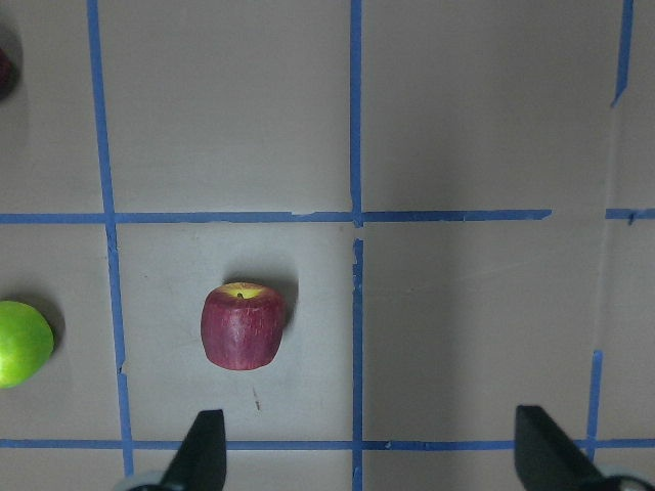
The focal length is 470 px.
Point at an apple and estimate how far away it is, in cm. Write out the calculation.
Location: (244, 314)
Opposite edges: (243, 282), (243, 369)
Size in pixels = 369 − 282 = 87 px
Real size ≈ 8.1 cm
Depth = focal length × real size ÷ size in pixels = 470 × 8.1 ÷ 87 = 43.8 cm
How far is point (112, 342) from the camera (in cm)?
48.2
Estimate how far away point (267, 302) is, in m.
0.418
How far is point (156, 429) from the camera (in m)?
0.497
